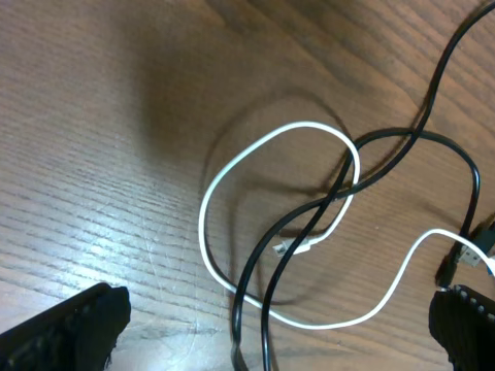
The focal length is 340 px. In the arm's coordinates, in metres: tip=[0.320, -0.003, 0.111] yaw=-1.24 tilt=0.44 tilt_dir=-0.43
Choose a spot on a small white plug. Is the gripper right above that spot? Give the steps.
Small white plug: at (281, 248)
Going straight down, the gripper lands at: (219, 212)
Error right in the picture ≈ 0.040 m
Error up in the picture ≈ -0.028 m
Picture right, in the arm's axes = (cos(yaw), sin(yaw)) = (cos(-1.24), sin(-1.24)) = (0.325, -0.946)
Picture up, in the arm's axes = (-sin(yaw), cos(yaw)) = (0.946, 0.325)
Move = error right × picture right + error up × picture up = 0.040 × (0.325, -0.946) + (-0.028) × (0.946, 0.325) = (-0.013, -0.047) m
Goal = tip + move = (0.320, -0.003) + (-0.013, -0.047) = (0.307, -0.050) m
Distance to move = √((-0.013)² + (-0.047)²) = 0.049 m
Lined up (within 0.02 m)? 0.049 ≥ 0.02, so no
